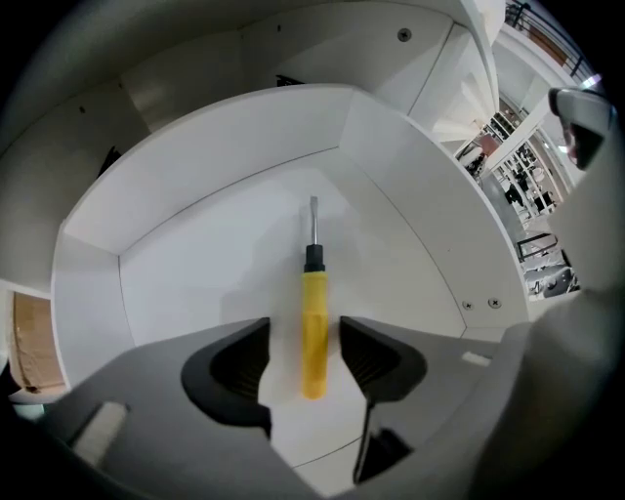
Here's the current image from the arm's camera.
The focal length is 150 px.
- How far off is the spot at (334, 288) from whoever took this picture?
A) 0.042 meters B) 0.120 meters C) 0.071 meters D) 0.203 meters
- B
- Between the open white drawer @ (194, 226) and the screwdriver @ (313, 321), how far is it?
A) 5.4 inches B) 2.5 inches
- A
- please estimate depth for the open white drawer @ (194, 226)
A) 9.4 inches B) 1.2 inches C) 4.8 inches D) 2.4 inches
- C
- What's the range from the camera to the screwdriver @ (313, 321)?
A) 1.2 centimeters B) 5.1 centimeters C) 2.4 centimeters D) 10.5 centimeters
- D
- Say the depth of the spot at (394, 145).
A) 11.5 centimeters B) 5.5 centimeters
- A
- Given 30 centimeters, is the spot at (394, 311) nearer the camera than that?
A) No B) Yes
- B
